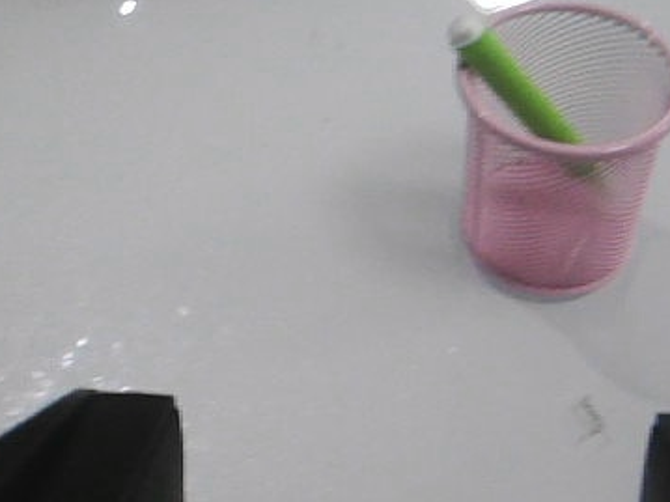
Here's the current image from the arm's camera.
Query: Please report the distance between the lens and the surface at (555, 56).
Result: 38.4 cm
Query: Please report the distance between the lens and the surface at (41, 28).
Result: 53.5 cm
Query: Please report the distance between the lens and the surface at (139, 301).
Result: 41.8 cm
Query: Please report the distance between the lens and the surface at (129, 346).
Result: 40.4 cm
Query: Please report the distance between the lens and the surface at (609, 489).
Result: 34.9 cm
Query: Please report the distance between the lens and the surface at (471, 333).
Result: 39.6 cm
